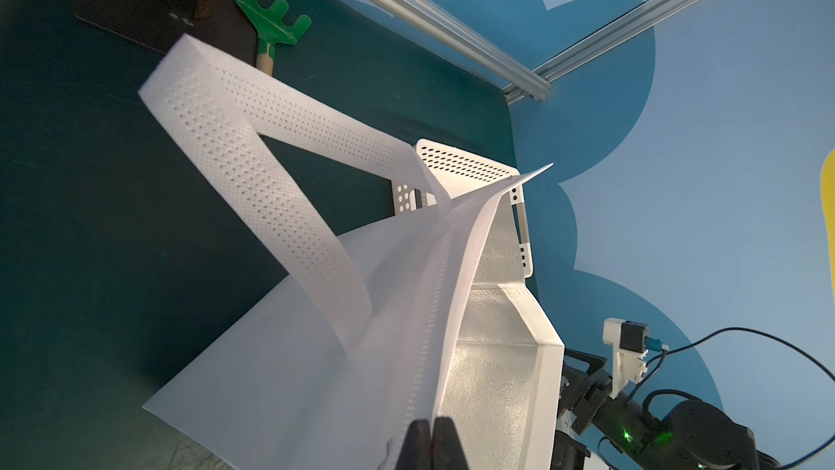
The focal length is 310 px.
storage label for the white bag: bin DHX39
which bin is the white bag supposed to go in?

it should go in bin DHX39.

Is the green toy rake seen at (273, 20) beyond where the jaws end up after a 200 mm advance along their pointing direction? (yes/no)

yes

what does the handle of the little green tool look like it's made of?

wood

What lateral offset do the fingertips have to make up to be aligned with the green toy rake seen at (273, 20), in millimetres?

left by 194 mm

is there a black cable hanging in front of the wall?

yes, a black cable runs across in front of the wall.

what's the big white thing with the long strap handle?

a white tote bag

In the gripper's frame of reference, is the green toy rake seen at (273, 20) up or down from the jaws' axis, and how much, in millimetres?

up by 143 mm

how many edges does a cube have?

a cube has 12 edges.

